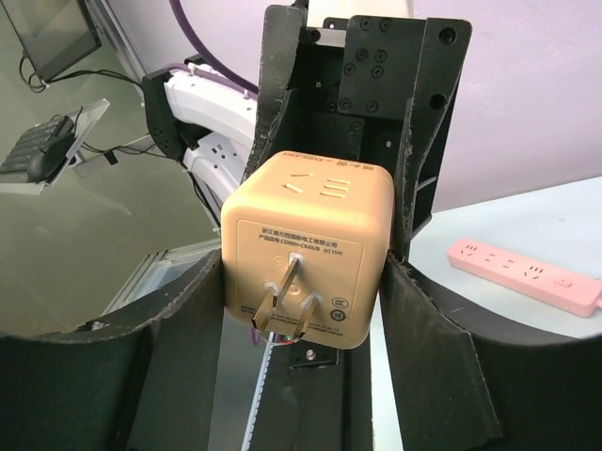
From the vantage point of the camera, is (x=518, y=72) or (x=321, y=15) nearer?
(x=321, y=15)

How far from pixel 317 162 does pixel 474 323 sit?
0.100 metres

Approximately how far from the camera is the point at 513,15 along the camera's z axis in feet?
2.036

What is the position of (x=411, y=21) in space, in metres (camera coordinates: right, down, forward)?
(0.055, -0.101, 0.197)

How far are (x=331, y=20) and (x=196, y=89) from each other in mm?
250

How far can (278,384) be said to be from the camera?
20.48 inches

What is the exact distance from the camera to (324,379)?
19.79 inches

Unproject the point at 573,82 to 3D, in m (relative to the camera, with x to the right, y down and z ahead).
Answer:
(0.470, -0.235, 0.663)

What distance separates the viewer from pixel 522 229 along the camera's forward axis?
24.73 inches

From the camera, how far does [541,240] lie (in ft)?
1.949

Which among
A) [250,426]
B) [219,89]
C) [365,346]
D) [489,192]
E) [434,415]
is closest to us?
[434,415]

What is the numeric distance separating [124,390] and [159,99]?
440 mm

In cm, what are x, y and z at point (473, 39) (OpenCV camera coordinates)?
(28.5, -29.9, 64.4)

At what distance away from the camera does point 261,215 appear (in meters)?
0.129

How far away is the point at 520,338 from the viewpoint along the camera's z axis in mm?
71

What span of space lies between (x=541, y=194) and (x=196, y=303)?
74.5 cm

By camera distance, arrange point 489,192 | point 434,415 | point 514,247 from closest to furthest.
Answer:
point 434,415 < point 514,247 < point 489,192

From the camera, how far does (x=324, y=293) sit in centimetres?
13.4

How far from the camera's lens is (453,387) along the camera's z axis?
0.243 feet

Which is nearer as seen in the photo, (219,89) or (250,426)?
(219,89)

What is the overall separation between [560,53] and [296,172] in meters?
0.704

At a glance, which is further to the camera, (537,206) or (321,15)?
(537,206)

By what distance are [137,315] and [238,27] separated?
0.728 m
